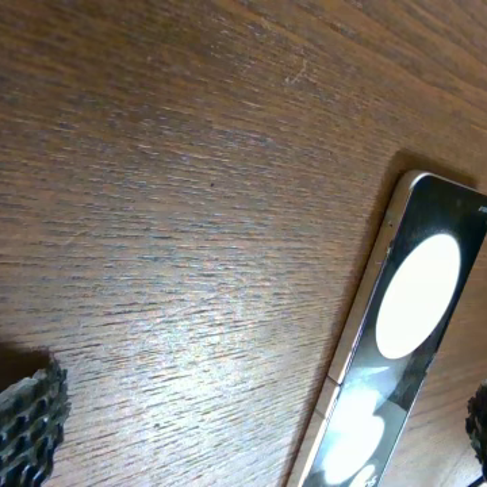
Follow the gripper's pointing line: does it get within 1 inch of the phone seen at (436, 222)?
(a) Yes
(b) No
b

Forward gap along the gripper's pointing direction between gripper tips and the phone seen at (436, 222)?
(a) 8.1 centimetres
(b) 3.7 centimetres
a

